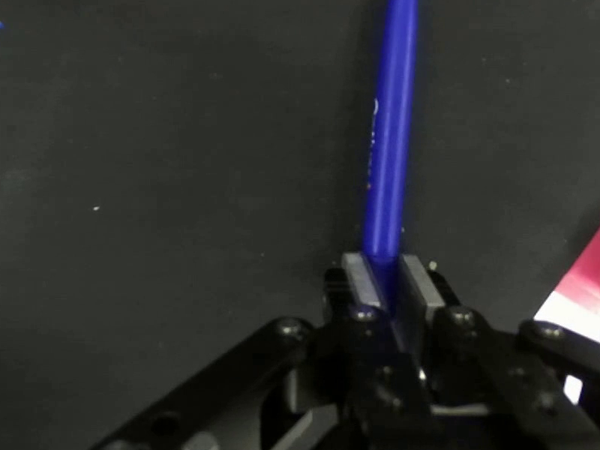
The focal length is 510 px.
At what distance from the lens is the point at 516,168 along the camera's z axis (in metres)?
0.17

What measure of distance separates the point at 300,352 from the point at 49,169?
0.326 feet

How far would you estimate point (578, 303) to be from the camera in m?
0.18

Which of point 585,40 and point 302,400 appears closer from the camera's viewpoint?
point 302,400

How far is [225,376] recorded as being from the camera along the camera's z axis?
10.1cm

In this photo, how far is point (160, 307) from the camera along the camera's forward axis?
6.67 inches

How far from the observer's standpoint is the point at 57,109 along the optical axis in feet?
0.50

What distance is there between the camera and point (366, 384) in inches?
3.63

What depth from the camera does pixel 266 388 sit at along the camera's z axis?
10.2cm

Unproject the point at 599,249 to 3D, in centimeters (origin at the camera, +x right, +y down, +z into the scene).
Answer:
(9.9, 0.8, 17.4)

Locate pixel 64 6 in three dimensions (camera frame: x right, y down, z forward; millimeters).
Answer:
(-67, -63, 145)

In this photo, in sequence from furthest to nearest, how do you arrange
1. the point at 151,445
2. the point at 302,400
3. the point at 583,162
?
the point at 583,162, the point at 302,400, the point at 151,445

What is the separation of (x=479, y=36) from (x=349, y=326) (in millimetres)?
99

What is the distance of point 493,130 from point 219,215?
0.09 meters

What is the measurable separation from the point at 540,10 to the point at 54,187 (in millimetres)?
157

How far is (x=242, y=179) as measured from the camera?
0.527 ft

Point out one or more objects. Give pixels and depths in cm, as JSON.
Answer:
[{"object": "blue pen", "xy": [394, 122], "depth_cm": 15.2}]

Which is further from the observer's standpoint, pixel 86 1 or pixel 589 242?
pixel 589 242
